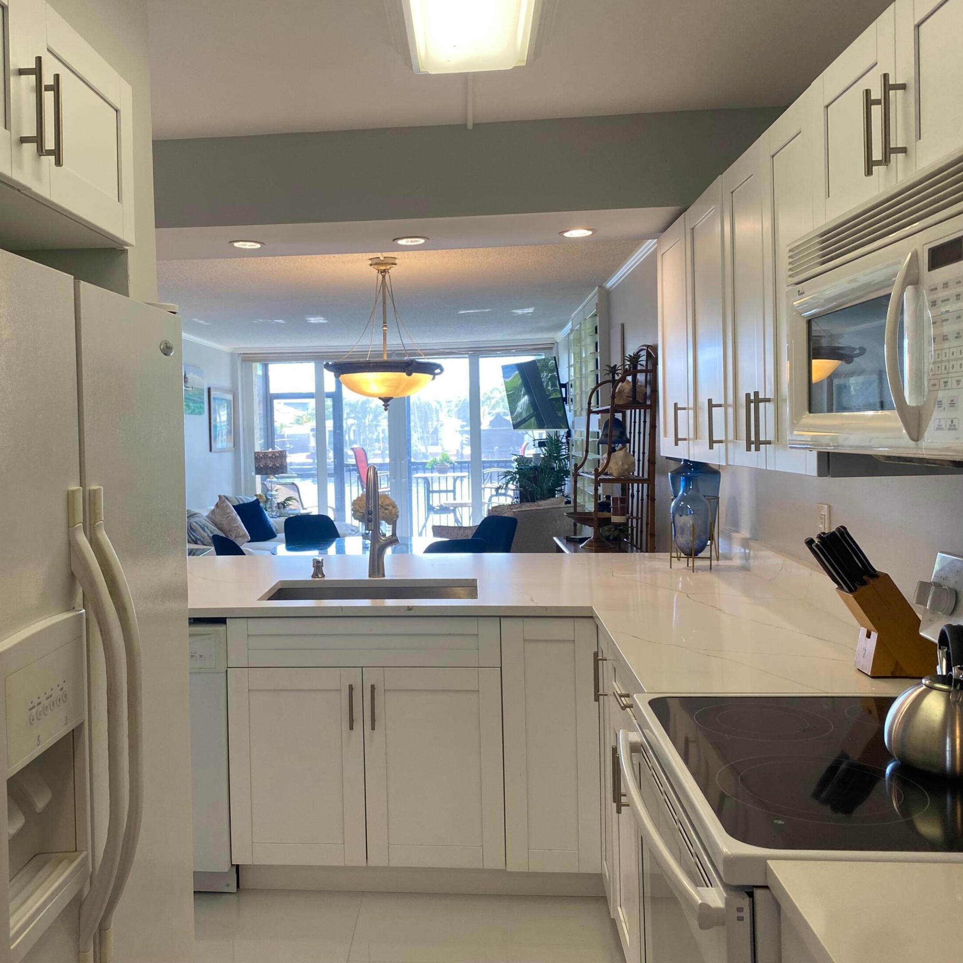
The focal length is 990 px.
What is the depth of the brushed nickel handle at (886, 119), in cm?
151.9
